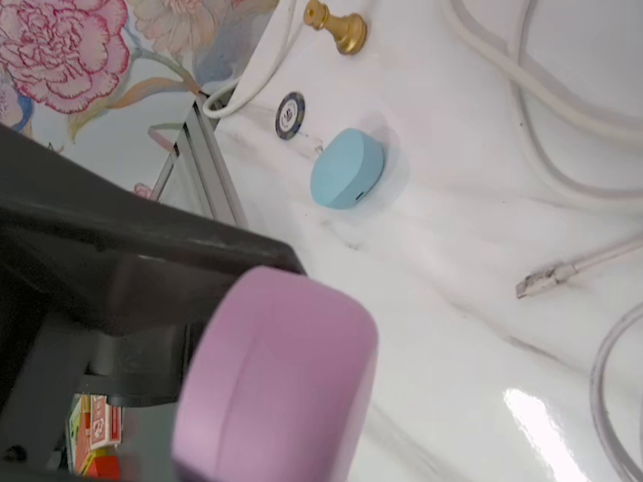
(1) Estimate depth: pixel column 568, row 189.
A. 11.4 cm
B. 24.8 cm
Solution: B.
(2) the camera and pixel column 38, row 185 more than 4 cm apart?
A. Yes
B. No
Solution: A.
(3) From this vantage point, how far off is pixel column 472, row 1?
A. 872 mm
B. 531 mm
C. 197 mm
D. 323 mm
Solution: D.
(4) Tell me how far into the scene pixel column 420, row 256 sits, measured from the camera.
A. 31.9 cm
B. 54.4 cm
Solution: A.
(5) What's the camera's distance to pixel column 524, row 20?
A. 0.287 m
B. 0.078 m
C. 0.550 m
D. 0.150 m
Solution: A.
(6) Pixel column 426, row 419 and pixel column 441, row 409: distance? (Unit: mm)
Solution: 13 mm
